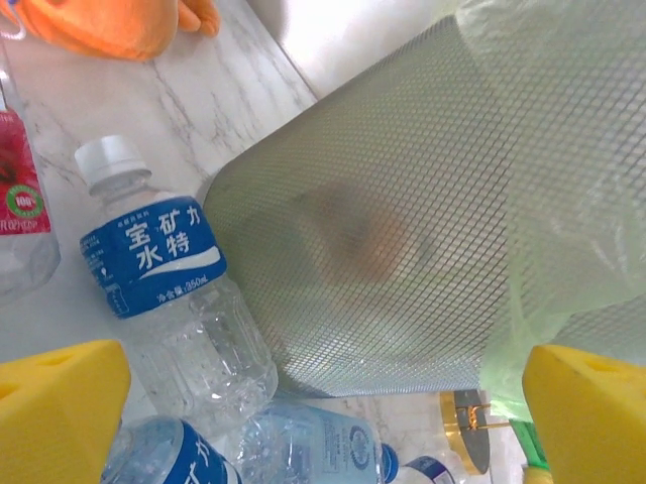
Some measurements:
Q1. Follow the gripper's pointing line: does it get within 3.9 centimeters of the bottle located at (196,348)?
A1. no

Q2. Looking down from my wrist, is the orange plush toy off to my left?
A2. yes

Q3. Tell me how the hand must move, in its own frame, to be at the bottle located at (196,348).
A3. 6.5 centimeters left, then 7.1 centimeters down, then 7.5 centimeters forward

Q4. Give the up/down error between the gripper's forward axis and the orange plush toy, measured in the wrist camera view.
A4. 6.8 centimeters up

